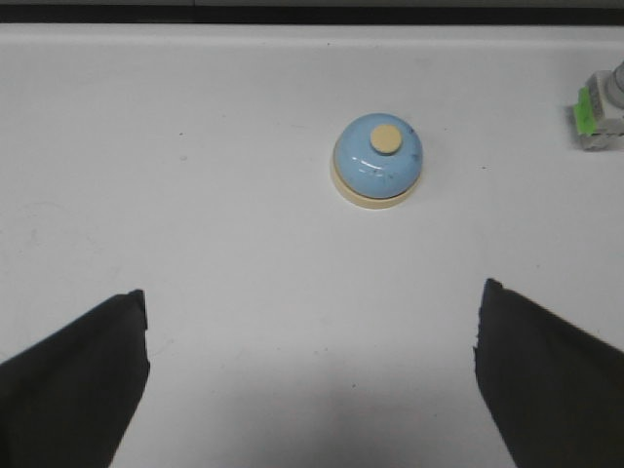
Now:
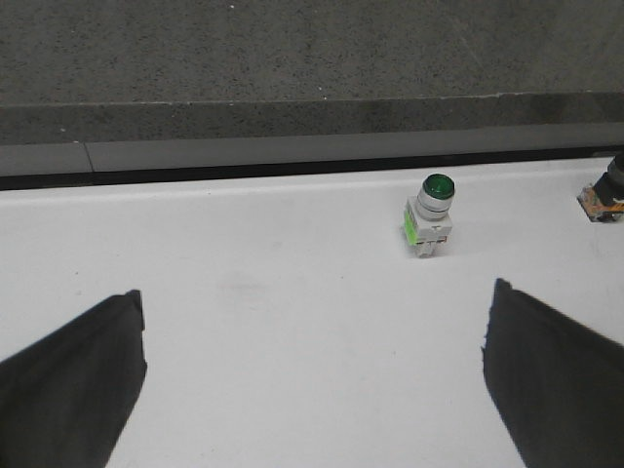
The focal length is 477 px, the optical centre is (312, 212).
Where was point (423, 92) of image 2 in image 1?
out of view
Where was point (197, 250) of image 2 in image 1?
[314, 117]
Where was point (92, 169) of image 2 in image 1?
[193, 2]
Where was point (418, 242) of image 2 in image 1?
[595, 133]
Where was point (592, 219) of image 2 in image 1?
out of view
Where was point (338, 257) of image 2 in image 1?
[483, 141]
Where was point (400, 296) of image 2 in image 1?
[555, 198]
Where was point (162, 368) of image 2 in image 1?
[277, 251]
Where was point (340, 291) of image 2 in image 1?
[482, 184]
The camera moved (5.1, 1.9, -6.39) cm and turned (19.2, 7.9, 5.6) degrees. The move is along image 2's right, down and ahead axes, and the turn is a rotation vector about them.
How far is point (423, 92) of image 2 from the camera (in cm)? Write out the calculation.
In image 1: out of view, so can't triangulate
Depth ≈ 43.7 cm
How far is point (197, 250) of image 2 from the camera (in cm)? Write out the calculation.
In image 1: (314, 117)
Lens distortion: small
Corrected for the turn = (314, 117) rotated by (-19.2, -7.9, -5.6) degrees = (246, 282)
Parallax in x = 246 - 197 = 49 px
Pixels from centre = 246 - 312 = -66 px
Depth = (focal length · move right - pixels from centre · move ahead) / parallax = (477 · 5.1 - (-66) · (-6.39)) / 49 = (2432.7 - 421.74) / 49 = 2010.96 / 49 = 41.0 cm
